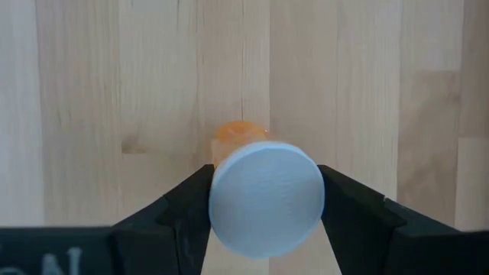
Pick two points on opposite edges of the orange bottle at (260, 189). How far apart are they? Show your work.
Physical size: about 4.0 cm
Edges: (211, 187), (323, 193)
Apparent size = sqrt((323 - 211)^2 + (193 - 187)^2) = 112 px
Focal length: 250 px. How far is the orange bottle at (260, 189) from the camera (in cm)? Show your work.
Distance from the camera = focal length * physical size / apparent size = 250 * 4.0 / 112 = 8.9 cm
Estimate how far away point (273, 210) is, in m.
0.089
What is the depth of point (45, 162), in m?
0.154
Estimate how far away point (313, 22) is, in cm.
16.5
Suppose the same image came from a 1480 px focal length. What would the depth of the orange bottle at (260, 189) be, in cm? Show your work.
Distance from the camera = focal length * physical size / apparent size = 1480 * 4.0 / 112 = 52.9 cm
